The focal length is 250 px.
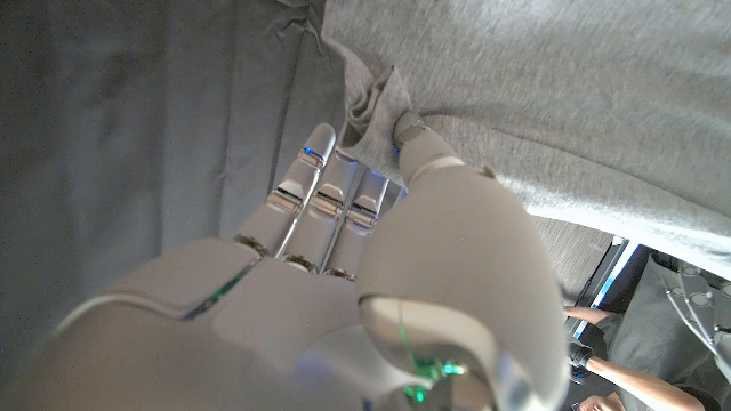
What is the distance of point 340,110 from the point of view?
53.8cm

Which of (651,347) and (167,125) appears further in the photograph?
(651,347)

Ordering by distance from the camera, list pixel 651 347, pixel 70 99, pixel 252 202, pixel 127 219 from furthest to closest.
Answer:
pixel 651 347 > pixel 252 202 > pixel 127 219 > pixel 70 99

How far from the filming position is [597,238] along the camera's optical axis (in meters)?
1.422

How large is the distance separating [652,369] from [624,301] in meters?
0.295

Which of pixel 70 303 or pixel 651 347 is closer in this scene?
pixel 70 303

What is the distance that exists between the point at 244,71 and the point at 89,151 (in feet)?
0.782

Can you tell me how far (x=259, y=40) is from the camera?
1.370 ft

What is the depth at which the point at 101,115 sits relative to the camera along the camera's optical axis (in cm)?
34.2

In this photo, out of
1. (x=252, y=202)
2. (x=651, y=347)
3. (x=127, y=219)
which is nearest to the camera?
(x=127, y=219)

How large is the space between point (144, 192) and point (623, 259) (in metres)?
2.013

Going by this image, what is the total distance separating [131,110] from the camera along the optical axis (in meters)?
0.357

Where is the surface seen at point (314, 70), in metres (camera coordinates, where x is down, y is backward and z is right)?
(-0.249, -0.481, -0.088)

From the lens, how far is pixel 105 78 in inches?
13.09

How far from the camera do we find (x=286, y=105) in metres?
0.472

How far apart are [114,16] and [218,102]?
137 millimetres

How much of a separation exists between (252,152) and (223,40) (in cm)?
16.3

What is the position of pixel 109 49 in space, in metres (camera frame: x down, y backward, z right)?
(-0.193, -0.326, -0.325)

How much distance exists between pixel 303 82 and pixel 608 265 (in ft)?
5.924

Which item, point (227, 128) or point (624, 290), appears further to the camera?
point (624, 290)

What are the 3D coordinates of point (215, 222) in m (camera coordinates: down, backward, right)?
(0.018, -0.471, -0.272)

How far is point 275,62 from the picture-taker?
44.0 cm

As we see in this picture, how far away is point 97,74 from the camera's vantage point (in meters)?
0.328
